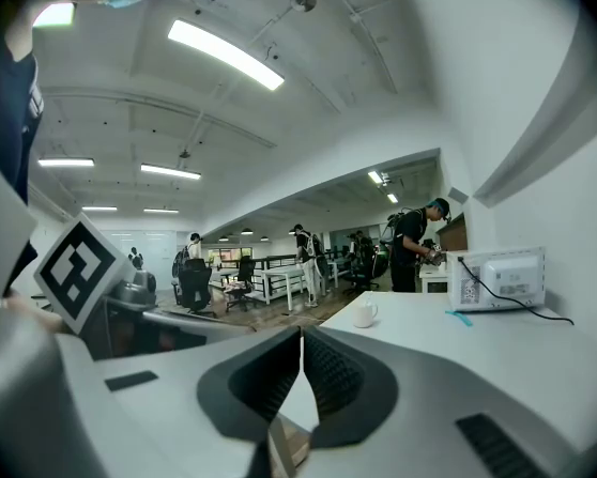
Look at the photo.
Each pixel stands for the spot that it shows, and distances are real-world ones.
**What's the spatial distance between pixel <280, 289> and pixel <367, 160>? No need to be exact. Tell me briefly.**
Close to 3.3 meters.

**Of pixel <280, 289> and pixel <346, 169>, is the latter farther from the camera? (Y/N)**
N

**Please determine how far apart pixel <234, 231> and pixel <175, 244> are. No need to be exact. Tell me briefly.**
Around 2.5 meters, point to point.

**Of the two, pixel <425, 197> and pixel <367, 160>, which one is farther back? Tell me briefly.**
That would be pixel <425, 197>.

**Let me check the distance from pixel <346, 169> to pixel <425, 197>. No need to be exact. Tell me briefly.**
Estimated: 4.3 meters.

